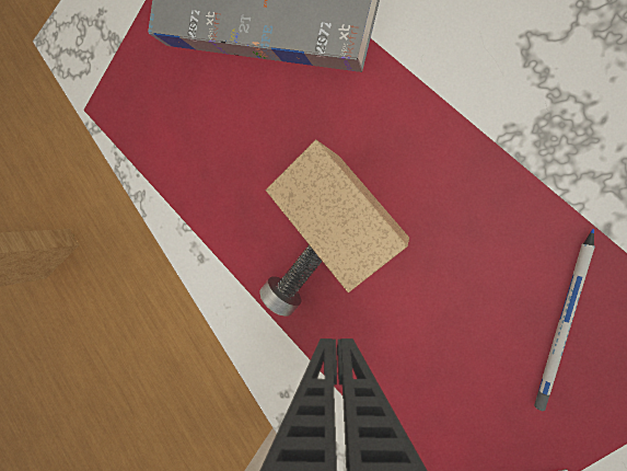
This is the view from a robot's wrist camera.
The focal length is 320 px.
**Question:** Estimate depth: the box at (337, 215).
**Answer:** around 220 millimeters

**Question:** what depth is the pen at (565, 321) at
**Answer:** around 237 millimeters

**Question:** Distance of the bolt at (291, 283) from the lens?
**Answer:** around 283 millimeters

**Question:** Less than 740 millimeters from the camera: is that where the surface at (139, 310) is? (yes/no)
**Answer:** no

